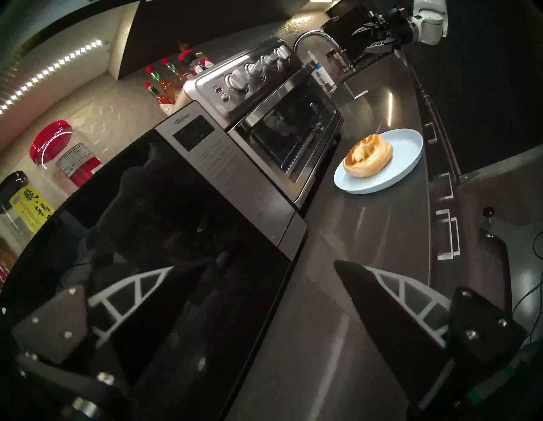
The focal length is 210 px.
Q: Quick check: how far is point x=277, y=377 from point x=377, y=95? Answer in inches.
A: 34.8
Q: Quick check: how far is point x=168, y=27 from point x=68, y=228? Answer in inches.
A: 27.3
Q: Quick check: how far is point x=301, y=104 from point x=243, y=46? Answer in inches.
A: 30.8
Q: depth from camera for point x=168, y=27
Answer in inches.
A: 20.7
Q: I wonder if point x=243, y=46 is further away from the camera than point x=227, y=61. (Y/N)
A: Y.
